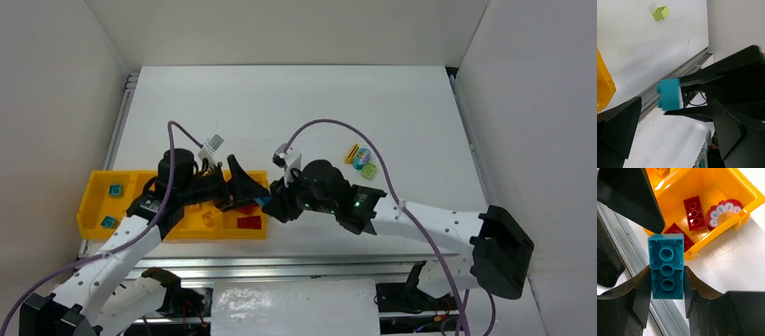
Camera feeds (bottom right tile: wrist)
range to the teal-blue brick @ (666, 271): 126mm
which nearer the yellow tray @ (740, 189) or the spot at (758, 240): the yellow tray @ (740, 189)
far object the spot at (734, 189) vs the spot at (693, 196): the spot at (693, 196)
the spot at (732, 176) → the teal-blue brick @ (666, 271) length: 170mm
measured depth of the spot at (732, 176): 199mm
